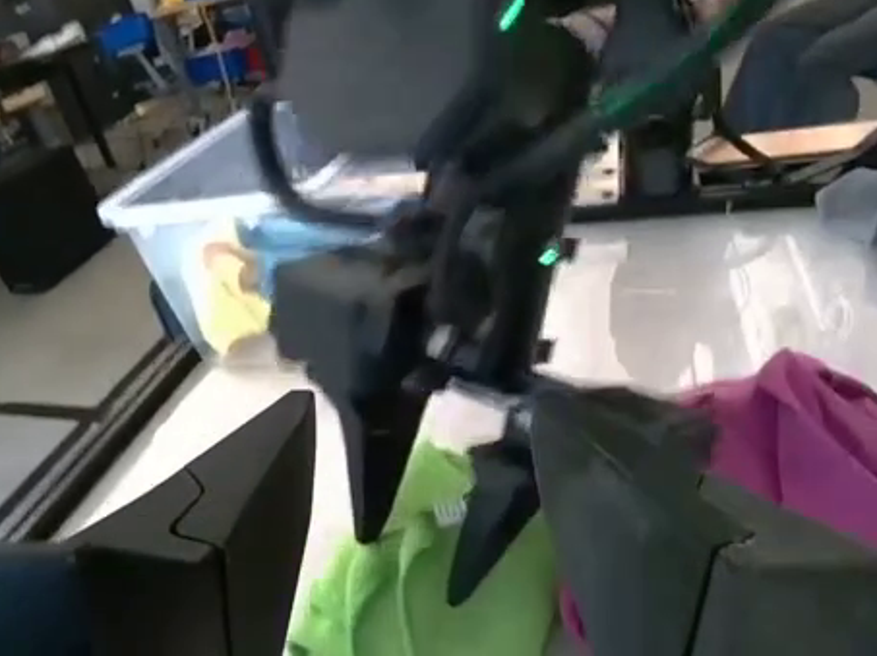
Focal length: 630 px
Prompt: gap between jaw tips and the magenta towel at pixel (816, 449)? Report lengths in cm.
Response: 19.3 cm

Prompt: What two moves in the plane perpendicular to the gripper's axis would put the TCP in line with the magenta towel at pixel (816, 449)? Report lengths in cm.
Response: 15.1 cm right; 6.9 cm down

